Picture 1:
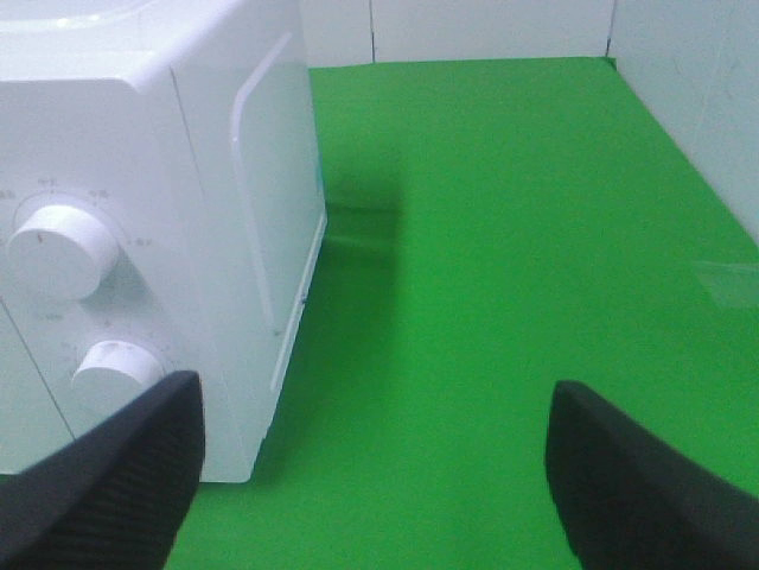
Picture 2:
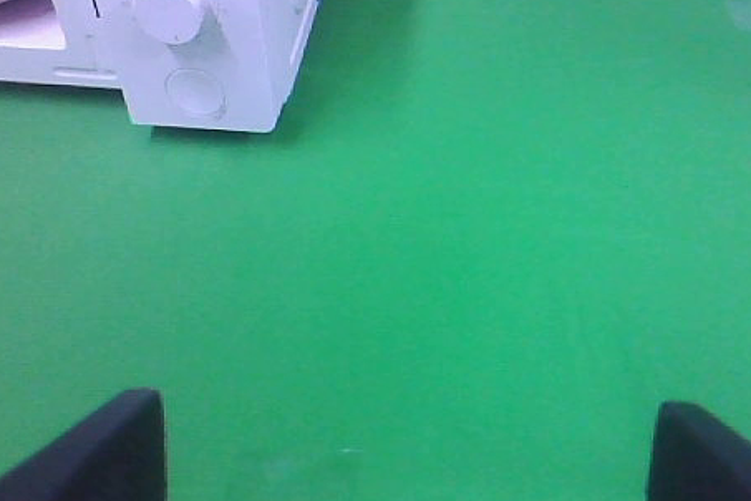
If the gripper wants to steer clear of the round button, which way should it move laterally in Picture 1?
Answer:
Right.
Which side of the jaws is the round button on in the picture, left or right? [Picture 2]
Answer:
Left.
